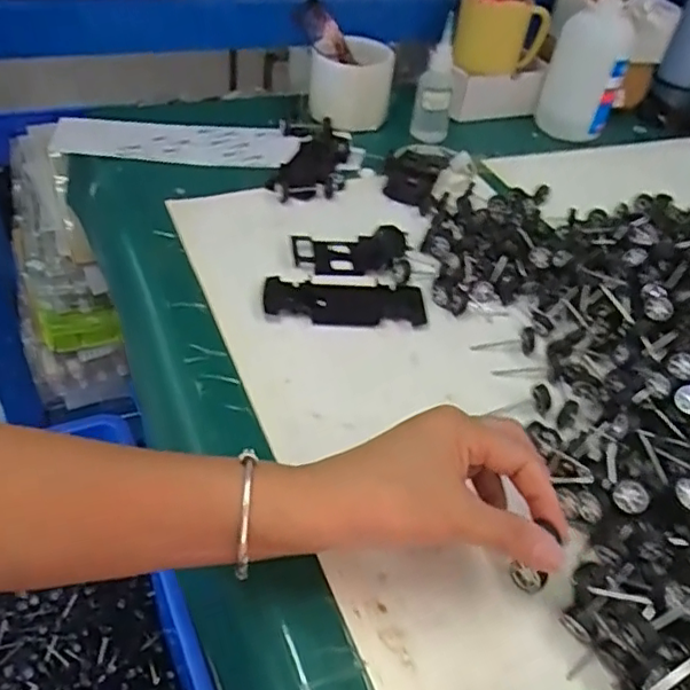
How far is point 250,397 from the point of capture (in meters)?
0.44

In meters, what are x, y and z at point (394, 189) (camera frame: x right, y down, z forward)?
(0.048, -0.149, 0.642)

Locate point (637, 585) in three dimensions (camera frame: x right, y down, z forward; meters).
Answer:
(0.153, 0.126, 0.350)

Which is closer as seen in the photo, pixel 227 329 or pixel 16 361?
pixel 227 329

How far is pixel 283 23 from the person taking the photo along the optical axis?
2.375 ft

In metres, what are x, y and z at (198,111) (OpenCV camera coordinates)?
(-0.159, -0.253, 0.726)

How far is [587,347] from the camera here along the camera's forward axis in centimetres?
50.1

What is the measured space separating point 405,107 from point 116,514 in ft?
1.94

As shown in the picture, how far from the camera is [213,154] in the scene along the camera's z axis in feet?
2.25

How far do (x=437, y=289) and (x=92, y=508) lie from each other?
321mm

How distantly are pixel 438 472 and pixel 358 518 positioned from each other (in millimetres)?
44

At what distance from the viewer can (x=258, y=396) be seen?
441 millimetres

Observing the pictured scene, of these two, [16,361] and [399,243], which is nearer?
[399,243]

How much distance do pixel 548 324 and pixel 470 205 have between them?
16.6 centimetres

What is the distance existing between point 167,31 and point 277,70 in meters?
0.98

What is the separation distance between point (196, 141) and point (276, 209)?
0.487 ft

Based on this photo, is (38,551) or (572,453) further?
(572,453)

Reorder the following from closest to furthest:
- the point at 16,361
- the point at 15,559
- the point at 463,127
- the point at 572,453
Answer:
1. the point at 15,559
2. the point at 572,453
3. the point at 463,127
4. the point at 16,361

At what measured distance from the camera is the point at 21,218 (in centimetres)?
110.0

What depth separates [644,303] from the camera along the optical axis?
48.7cm

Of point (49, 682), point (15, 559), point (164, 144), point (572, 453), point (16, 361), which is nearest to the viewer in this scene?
point (15, 559)

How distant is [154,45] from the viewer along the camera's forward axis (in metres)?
0.71

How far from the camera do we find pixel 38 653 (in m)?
0.88
